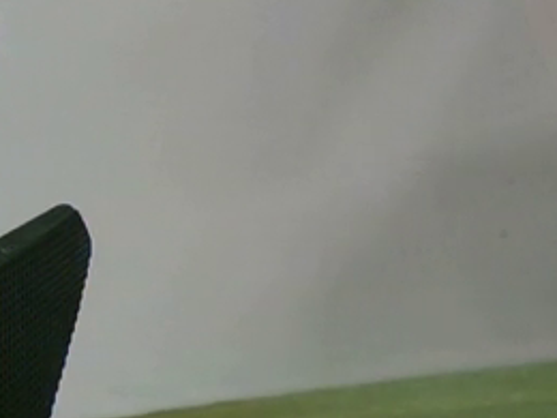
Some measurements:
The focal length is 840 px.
The camera is separated from pixel [315, 275] by 10.3 inches.
The camera sees pixel [63, 84] at a depth of 11.9 inches.
Straight-line distance, pixel [185, 18] to pixel [540, 110]: 4.7 inches.
In camera coordinates, pixel [48, 221] has a depth of 5.6 inches.
The segment joining pixel [315, 275] and pixel [163, 91] has a length of 3.1 inches.
The image puts pixel [163, 91] at a depth of 11.0 inches.
